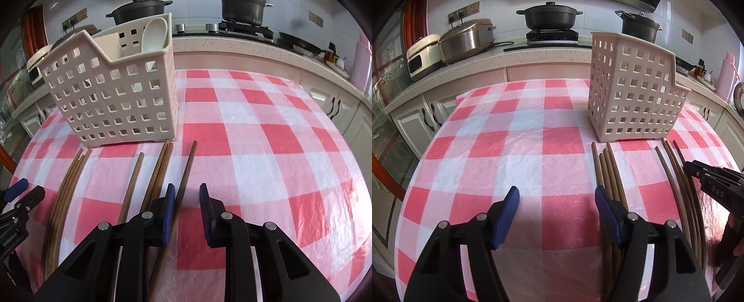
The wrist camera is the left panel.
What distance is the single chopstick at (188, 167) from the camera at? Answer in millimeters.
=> 151 mm
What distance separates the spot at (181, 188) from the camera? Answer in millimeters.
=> 135 mm
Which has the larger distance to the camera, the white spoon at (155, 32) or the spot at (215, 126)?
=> the spot at (215, 126)
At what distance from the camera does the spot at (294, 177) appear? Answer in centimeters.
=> 13.1 cm
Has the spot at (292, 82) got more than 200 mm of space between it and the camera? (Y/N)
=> Y
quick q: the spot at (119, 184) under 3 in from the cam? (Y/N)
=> N
